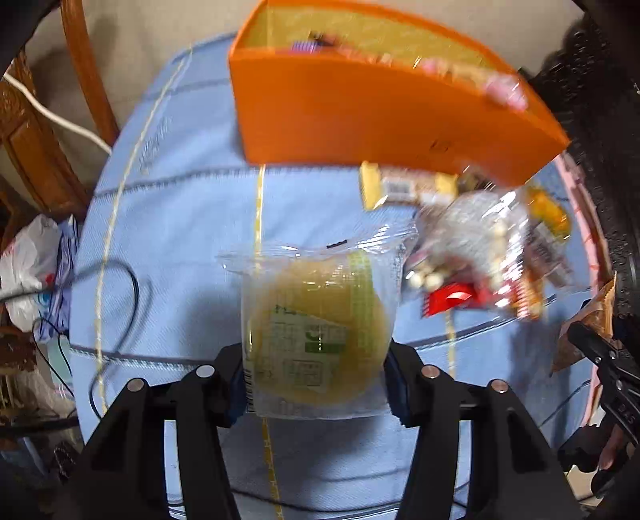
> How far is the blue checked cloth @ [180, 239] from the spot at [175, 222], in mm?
17
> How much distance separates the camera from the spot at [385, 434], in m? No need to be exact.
0.14
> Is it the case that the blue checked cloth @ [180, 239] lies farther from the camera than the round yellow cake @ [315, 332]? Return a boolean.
true
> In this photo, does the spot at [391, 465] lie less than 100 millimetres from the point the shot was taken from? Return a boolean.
false
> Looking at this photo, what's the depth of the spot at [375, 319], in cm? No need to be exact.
8
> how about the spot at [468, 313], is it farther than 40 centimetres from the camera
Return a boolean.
false
